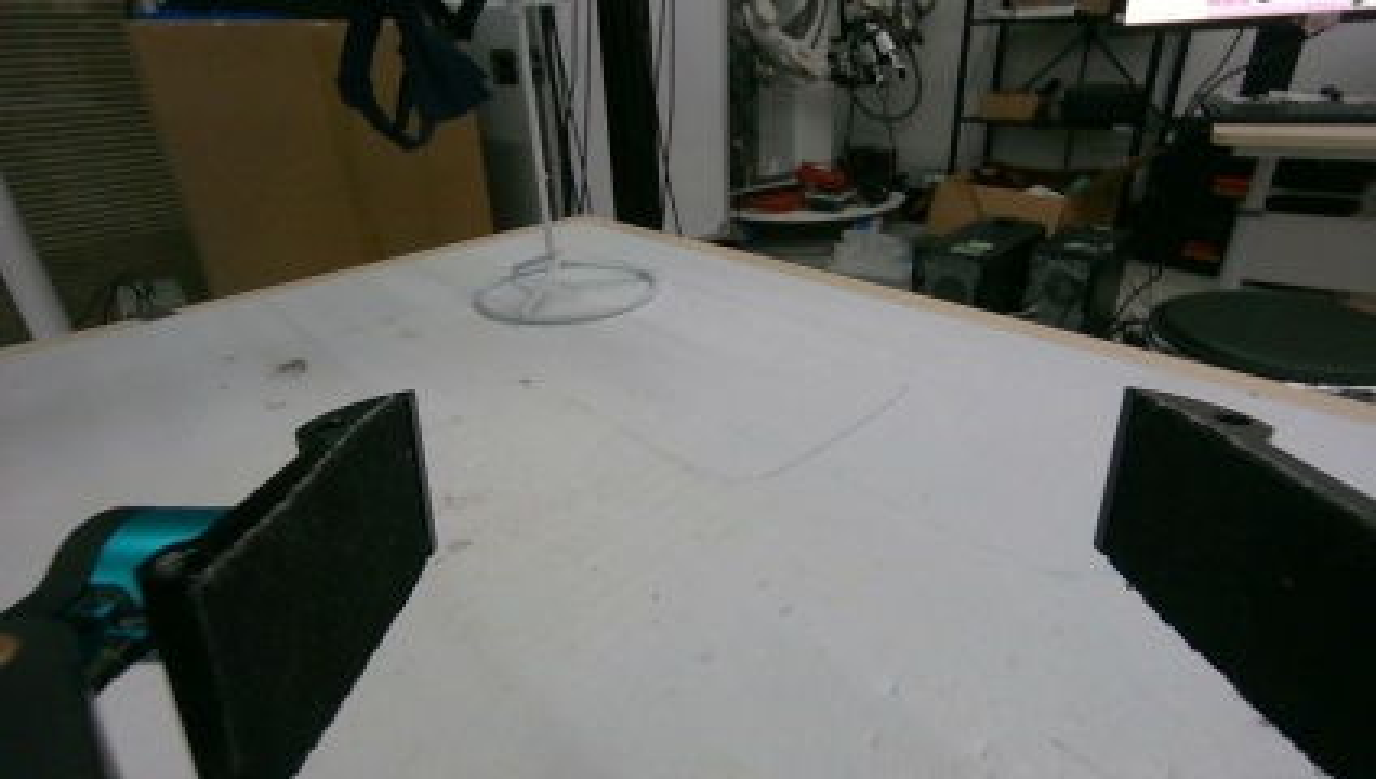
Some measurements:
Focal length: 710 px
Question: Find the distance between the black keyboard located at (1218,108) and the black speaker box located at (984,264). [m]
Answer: 0.486

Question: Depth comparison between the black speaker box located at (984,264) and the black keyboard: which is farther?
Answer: black speaker box

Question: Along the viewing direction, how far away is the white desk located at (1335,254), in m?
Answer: 1.450

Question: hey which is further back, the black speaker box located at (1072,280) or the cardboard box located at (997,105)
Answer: cardboard box

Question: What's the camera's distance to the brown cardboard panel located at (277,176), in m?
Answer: 1.666

